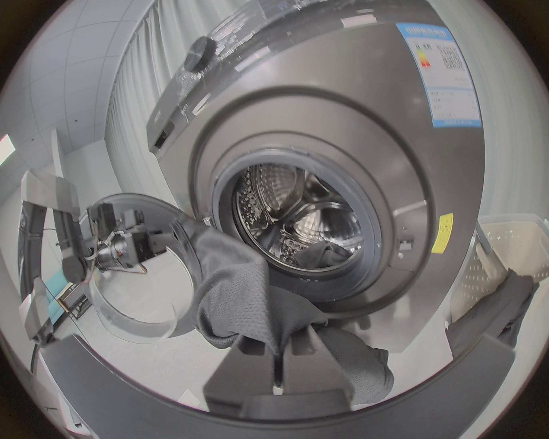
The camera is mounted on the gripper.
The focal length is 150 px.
The z-distance from the camera to the spot at pixel (x=291, y=282) is 36 centimeters.
The real-world distance between the spot at pixel (x=291, y=282) and the spot at pixel (x=303, y=221) is approximately 28 centimeters.
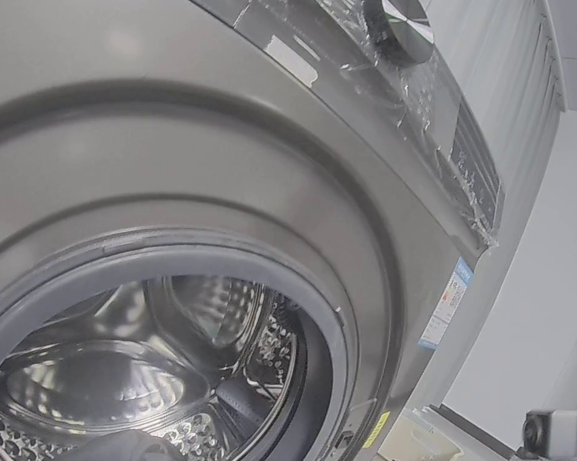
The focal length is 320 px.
The z-distance from the camera to the spot at pixel (x=132, y=390) is 46 centimeters.
The real-world distance between the spot at pixel (x=243, y=225) and the spot at pixel (x=262, y=92) is approximately 7 centimeters.
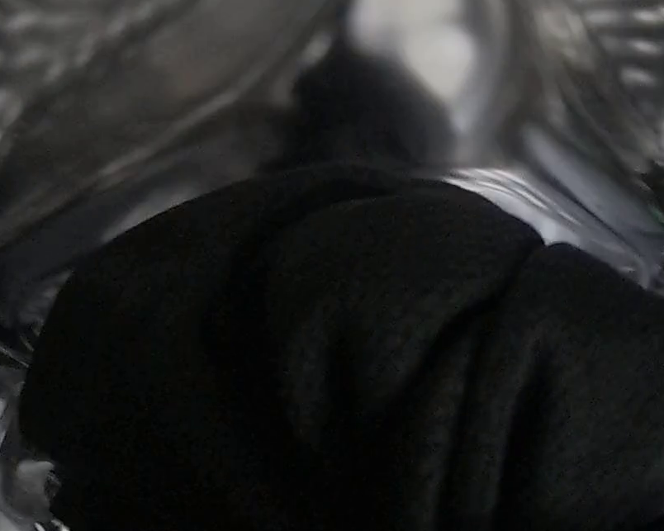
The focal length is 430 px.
The z-distance from the camera to the spot at pixel (x=318, y=139) is 16 centimeters.
The real-world distance between the spot at pixel (x=605, y=213) and the spot at pixel (x=82, y=158) is approximately 26 centimeters.
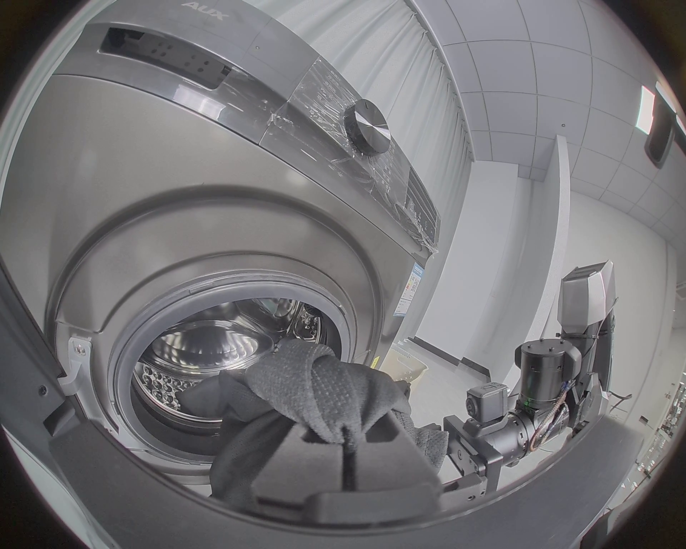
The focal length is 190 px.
The z-distance from the camera to the spot at pixel (x=337, y=177) is 16 centimeters.
The real-world distance between the spot at pixel (x=375, y=334) and the spot at pixel (x=502, y=196) is approximately 294 centimeters.
